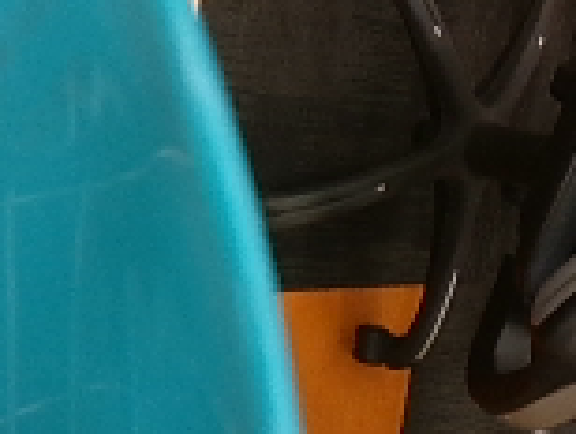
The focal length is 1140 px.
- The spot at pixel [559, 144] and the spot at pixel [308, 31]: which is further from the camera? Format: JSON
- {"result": "spot at pixel [308, 31]"}
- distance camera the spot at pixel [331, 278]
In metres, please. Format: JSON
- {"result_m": 1.59}
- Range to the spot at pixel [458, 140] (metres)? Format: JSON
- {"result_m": 1.48}
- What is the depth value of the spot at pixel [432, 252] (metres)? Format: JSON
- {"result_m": 1.55}
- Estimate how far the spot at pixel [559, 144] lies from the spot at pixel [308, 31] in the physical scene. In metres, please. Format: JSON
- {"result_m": 0.40}
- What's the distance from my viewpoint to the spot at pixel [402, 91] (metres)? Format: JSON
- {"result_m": 1.60}
